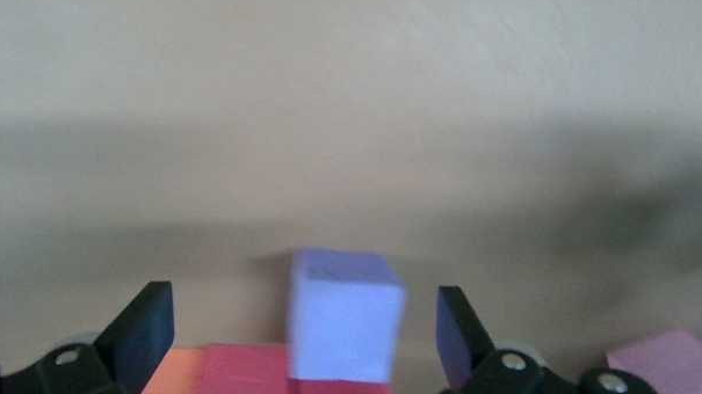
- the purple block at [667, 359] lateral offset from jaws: 267 mm to the right
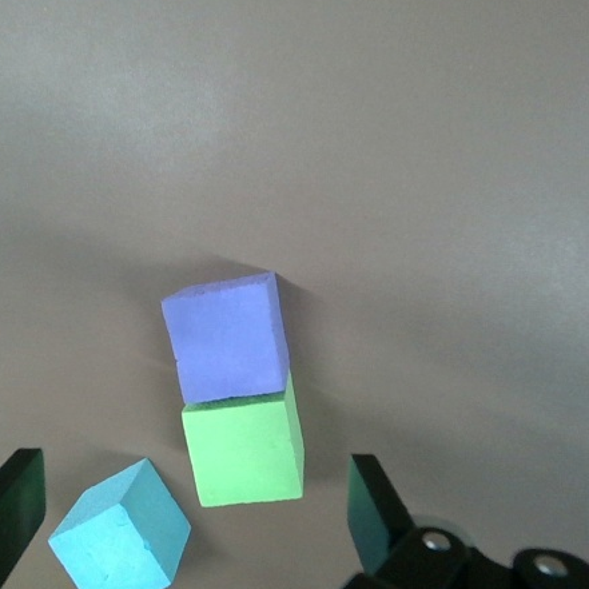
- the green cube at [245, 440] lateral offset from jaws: 19 mm to the right
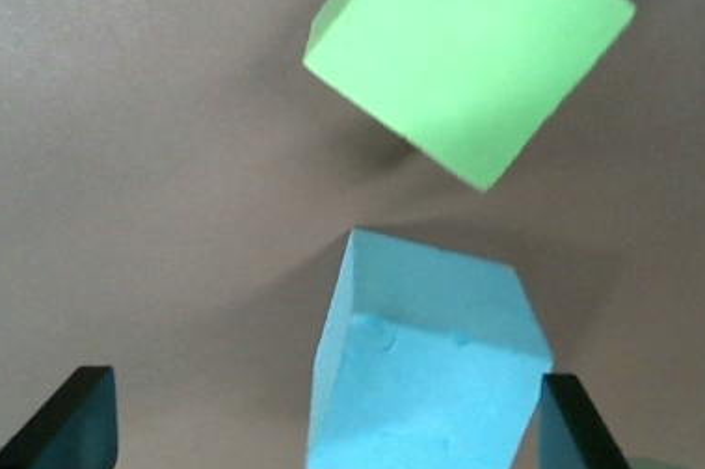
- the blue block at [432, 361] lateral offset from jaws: 27 mm to the right
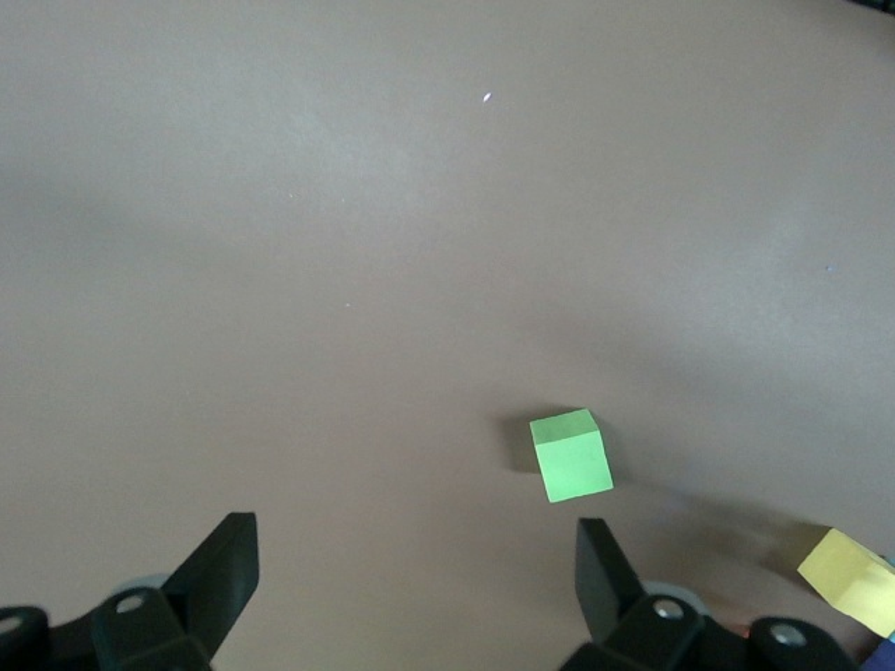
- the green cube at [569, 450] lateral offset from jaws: 118 mm to the right
